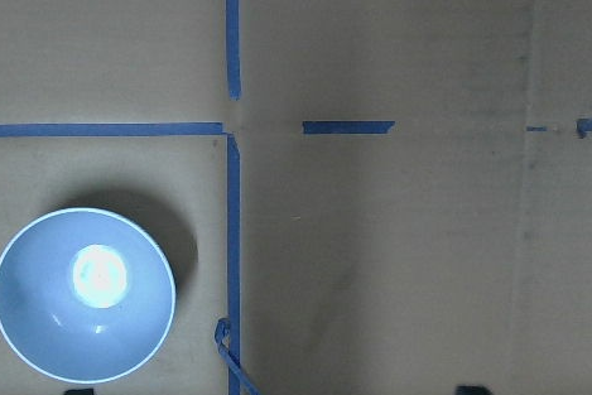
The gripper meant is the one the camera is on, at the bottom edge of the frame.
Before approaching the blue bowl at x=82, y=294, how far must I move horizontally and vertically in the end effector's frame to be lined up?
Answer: Left by 5 inches, down by 3 inches.
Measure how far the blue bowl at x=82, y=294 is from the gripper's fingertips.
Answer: ~14 inches.
